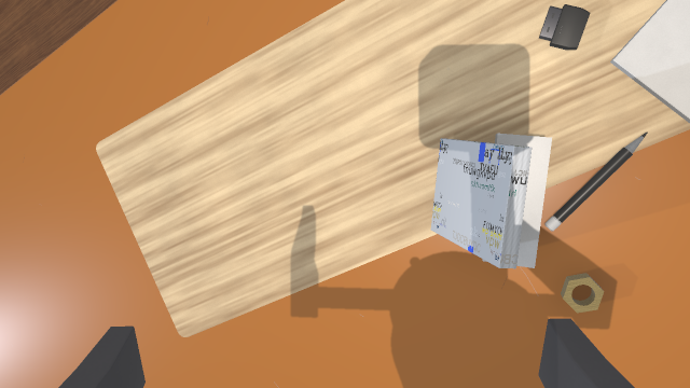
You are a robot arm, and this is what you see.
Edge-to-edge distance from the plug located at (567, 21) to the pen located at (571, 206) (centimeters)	7.9
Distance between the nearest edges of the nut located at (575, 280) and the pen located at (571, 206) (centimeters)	3.8
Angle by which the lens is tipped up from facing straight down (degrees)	16
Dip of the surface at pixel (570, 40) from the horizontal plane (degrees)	2
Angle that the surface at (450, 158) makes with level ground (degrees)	63
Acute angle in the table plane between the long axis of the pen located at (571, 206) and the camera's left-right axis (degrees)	49
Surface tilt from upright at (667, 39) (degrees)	90
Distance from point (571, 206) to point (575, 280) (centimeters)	5.6
